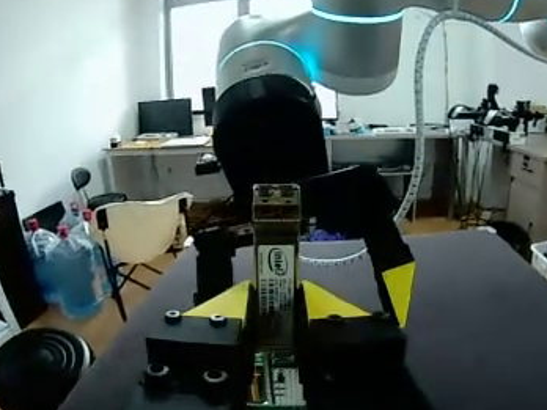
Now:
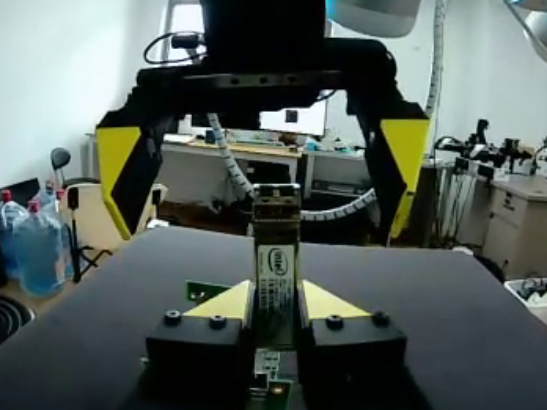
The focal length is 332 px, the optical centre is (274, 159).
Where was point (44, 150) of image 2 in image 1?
[64, 171]
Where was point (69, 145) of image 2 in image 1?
[88, 162]
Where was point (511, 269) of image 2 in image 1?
[536, 231]
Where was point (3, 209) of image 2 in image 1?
[33, 238]
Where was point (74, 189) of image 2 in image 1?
[102, 210]
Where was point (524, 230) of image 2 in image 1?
[544, 191]
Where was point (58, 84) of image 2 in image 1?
[68, 105]
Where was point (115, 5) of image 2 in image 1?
[111, 18]
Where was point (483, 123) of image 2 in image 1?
[493, 88]
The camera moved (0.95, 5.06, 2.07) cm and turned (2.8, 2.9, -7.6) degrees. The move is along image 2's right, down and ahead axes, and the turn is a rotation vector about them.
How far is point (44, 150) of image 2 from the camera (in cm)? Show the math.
Match in image 1: (64, 171)
Lens distortion: too large to triangulate
Depth ≈ 207.0 cm
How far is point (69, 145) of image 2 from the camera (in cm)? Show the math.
Match in image 1: (88, 162)
Lens distortion: too large to triangulate
Depth ≈ 236.3 cm
